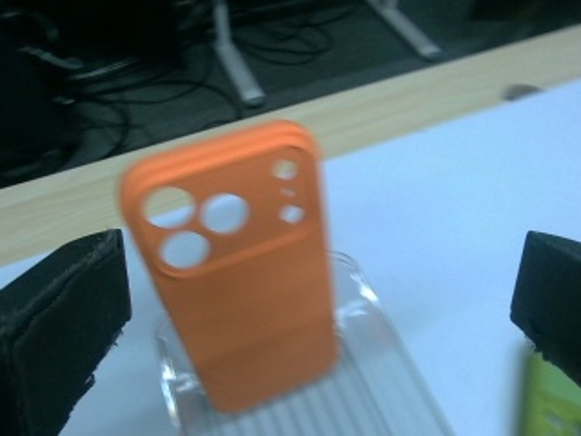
Operator: how much further back is point x=394, y=177 compared to point x=122, y=409
Robot: Roughly 10.0 centimeters.
Operator: Estimate the camera's range to point x=247, y=93.
Robot: Roughly 142.2 centimeters.
Operator: Point x=438, y=75 vs point x=271, y=73: is the first one nearer the camera? (Y/N)
Robot: Y.
Operator: If I'm looking through this camera, how far away is point x=224, y=327?
Robot: Roughly 17.6 centimeters.
Operator: Estimate the distance from the camera to point x=311, y=257.
Robot: Roughly 17.2 centimeters.
